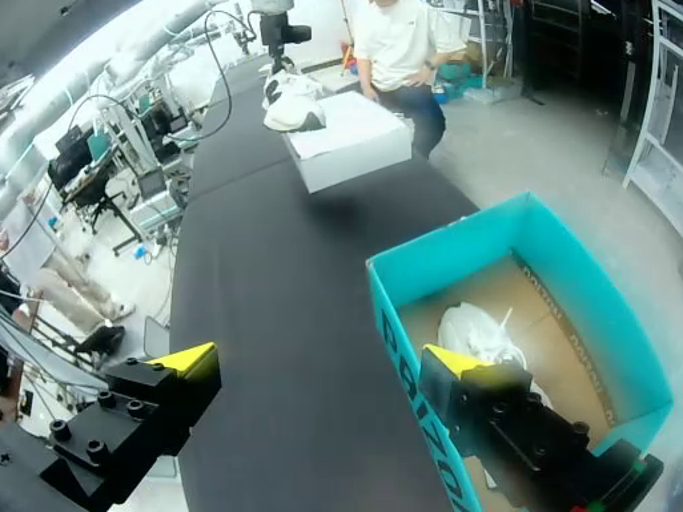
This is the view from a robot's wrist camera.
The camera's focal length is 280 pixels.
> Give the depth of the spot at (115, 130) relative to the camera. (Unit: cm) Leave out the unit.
173.6
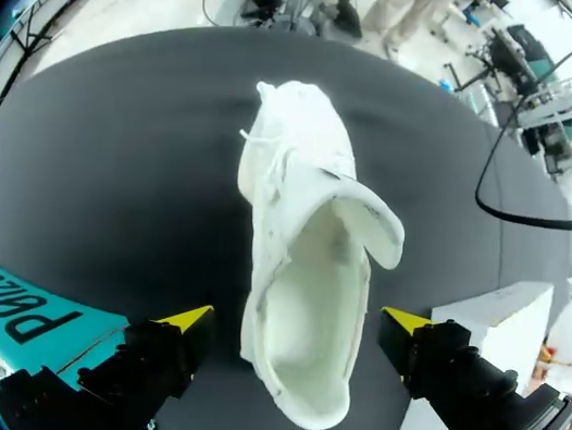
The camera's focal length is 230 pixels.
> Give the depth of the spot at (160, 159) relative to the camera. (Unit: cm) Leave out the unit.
21.1
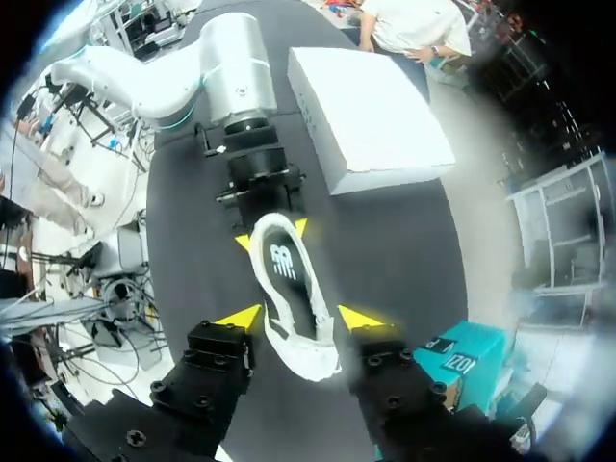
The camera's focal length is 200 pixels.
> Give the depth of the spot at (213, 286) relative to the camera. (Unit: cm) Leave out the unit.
33.6
